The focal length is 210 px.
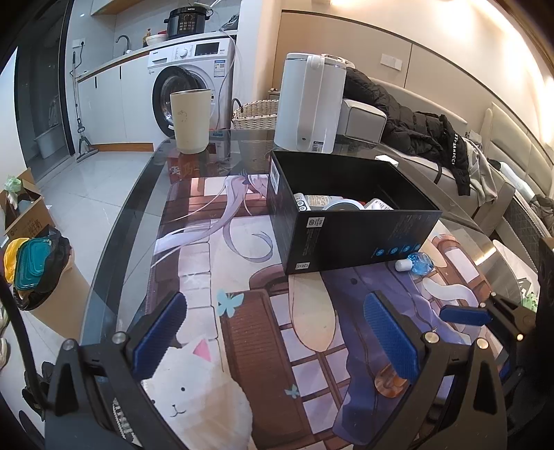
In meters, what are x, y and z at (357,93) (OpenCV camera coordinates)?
(0.442, -0.743, 0.926)

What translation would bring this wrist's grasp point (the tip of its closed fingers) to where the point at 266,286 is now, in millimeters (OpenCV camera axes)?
(-8, 15, 54)

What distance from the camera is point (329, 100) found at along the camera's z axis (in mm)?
368

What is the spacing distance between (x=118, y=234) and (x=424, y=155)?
1.301 m

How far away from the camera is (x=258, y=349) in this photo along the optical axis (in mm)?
140

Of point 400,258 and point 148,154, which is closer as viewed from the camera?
point 400,258

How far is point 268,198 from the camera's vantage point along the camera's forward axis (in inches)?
10.34

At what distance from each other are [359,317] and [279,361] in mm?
80

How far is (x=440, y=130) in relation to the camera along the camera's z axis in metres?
0.891

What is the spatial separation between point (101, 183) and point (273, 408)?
1.643 meters

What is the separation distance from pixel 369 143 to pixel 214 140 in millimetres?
486

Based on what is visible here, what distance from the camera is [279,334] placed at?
0.496 feet

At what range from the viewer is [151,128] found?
50.18 inches

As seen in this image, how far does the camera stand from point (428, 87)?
1079mm

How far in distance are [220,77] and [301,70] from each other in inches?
36.23

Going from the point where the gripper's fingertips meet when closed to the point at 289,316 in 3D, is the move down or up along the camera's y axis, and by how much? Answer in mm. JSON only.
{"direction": "down", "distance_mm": 36}

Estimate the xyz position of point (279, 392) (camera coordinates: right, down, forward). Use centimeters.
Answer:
(0.3, 11.2, 11.6)

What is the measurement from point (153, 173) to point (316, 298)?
13.04 inches

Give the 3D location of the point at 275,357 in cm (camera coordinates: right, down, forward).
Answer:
(0.0, 9.4, 13.7)

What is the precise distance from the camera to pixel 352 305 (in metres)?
0.176

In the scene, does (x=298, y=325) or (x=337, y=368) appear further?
(x=298, y=325)

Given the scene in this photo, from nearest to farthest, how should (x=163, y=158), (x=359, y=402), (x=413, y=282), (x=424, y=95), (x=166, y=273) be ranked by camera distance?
(x=359, y=402)
(x=166, y=273)
(x=413, y=282)
(x=163, y=158)
(x=424, y=95)

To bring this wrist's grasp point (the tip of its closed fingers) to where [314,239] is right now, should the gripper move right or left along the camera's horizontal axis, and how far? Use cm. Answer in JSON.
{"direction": "right", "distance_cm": 3.1}

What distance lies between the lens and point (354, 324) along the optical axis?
0.161m

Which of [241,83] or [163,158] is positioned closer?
[163,158]

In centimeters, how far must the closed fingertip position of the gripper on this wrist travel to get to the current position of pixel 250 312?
5.0

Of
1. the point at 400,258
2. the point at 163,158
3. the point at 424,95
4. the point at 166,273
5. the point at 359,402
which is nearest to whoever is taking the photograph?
the point at 359,402
